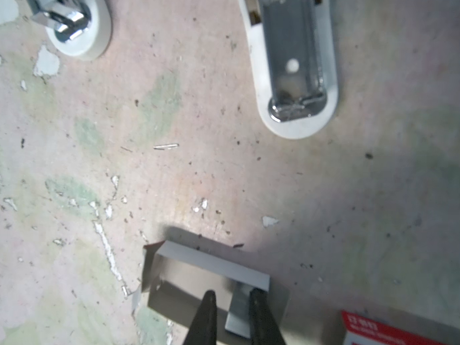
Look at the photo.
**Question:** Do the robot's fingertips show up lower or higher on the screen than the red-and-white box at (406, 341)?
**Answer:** higher

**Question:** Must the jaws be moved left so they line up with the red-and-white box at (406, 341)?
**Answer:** no

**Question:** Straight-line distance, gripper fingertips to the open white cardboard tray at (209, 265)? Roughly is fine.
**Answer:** 16 mm

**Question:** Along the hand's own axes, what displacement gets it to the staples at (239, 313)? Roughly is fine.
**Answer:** right: 5 mm, then down: 1 mm, then back: 4 mm

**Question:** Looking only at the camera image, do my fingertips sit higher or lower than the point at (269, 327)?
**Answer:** higher

